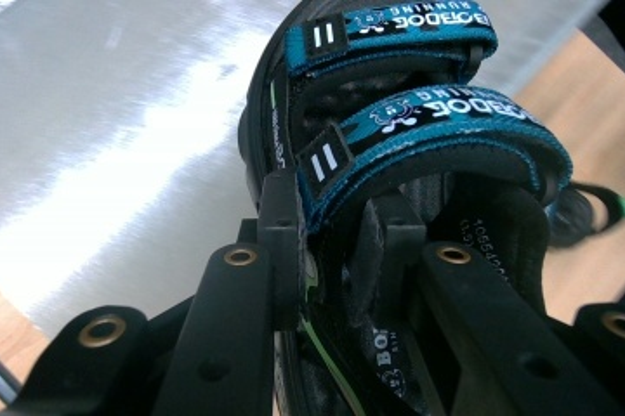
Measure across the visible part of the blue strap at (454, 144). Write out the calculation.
Actual size ≈ 6.5 cm
Edge pixels: (299, 172), (545, 128)
Size in pixels = √((545 - 299)² + (172 - 128)²) = 250 px
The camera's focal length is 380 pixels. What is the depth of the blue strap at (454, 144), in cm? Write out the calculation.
Distance = focal length × actual size / size in pixels = 380 × 6.5 / 250 = 9.9 cm
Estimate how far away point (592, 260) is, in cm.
42.5
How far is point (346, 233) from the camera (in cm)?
9.8
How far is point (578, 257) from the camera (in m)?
0.42
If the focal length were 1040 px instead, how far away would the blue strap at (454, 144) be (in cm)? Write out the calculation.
Distance = focal length × actual size / size in pixels = 1040 × 6.5 / 250 = 27.0 cm
